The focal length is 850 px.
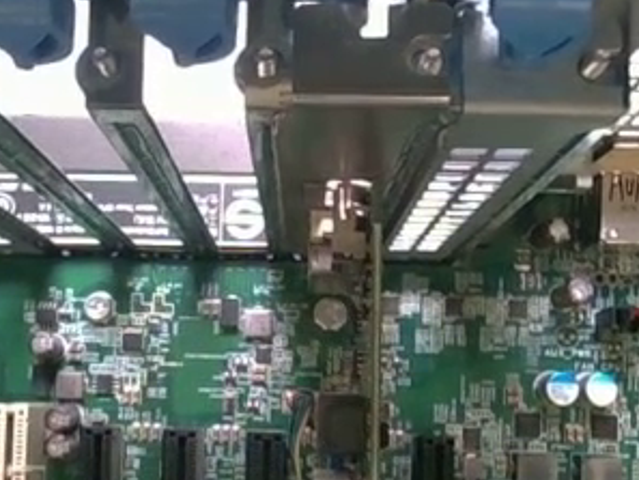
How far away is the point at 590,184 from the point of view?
7.79 inches

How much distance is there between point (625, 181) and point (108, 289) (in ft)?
0.418

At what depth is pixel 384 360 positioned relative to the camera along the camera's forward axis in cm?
21.2

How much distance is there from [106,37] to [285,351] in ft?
0.390

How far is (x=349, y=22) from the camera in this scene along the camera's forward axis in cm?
10.9

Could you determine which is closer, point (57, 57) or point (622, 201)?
point (57, 57)

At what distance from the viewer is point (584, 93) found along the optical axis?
0.110m

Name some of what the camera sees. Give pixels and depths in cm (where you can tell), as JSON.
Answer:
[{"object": "green motherboard", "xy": [194, 362], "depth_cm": 21.1}, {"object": "gpu", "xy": [368, 446]}]

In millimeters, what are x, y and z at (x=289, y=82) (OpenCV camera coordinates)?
(-4, -19, 109)

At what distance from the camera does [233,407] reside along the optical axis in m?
0.209

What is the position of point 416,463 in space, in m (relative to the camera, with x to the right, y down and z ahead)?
(0.024, 0.055, 0.204)

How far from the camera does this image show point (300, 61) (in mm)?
109

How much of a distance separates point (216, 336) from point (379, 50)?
119mm

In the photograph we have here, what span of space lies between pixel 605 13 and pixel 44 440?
6.14 inches

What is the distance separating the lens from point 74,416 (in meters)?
0.203

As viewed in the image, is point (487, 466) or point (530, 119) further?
point (487, 466)

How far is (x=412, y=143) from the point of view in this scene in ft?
0.404
